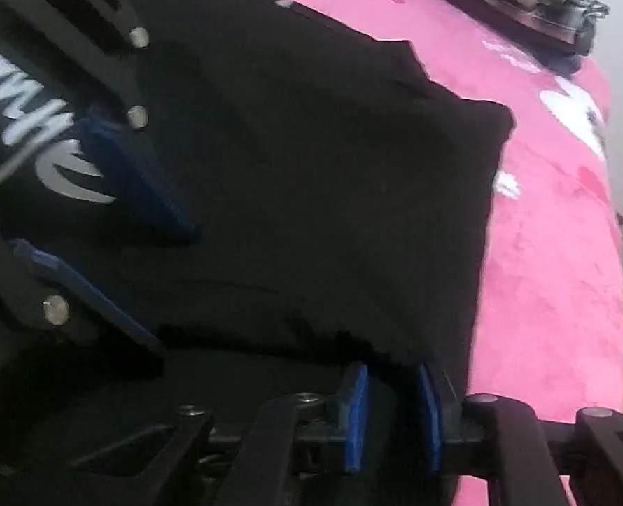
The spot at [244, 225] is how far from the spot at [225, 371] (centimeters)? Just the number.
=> 5.6
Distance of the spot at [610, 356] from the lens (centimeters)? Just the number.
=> 22.2
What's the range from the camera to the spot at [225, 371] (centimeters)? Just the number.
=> 13.7
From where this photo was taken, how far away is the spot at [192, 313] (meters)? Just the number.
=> 0.144
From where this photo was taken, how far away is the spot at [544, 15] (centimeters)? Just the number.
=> 48.8
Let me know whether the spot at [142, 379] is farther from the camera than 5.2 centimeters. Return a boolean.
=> True
